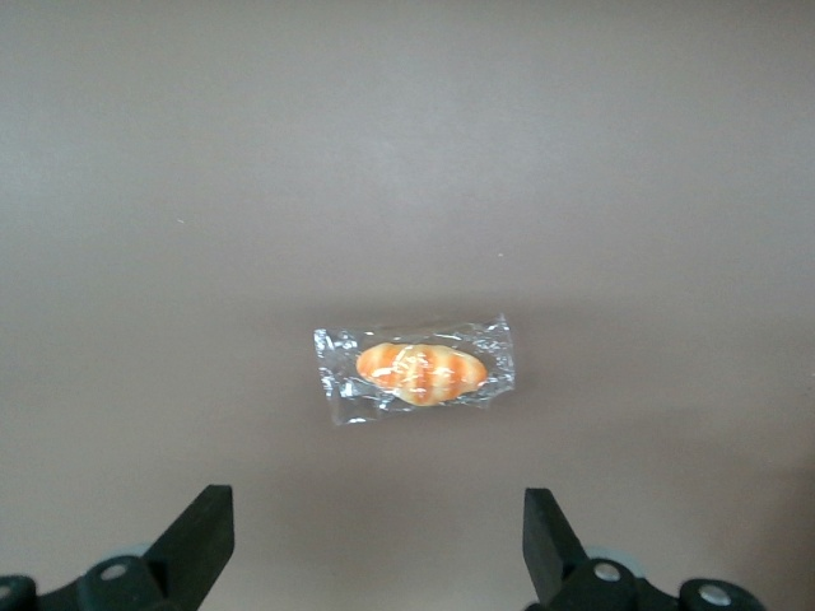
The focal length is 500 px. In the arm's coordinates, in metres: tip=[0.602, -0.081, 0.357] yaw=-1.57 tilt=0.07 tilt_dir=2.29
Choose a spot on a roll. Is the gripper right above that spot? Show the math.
Roll: pixel (417, 369)
Going straight down, the gripper lands at: (415, 290)
Gap right in the picture ≈ 0.003 m
Gap up in the picture ≈ -0.072 m
Picture right, in the arm's axes = (cos(yaw), sin(yaw)) = (cos(-1.57), sin(-1.57)) = (0.001, -1.000)
Picture up, in the arm's axes = (-sin(yaw), cos(yaw)) = (1.000, 0.001)
Move = gap right * picture right + gap up * picture up = 0.003 * (0.001, -1.000) + (-0.072) * (1.000, 0.001) = (-0.072, -0.003) m
Target = tip + move = (0.602, -0.081) + (-0.072, -0.003) = (0.530, -0.084) m
Length of the move = sqrt((-0.072)^2 + (-0.003)^2) = 0.072 m
Lined up (within 0.02 m)? 0.072 >= 0.02, so no
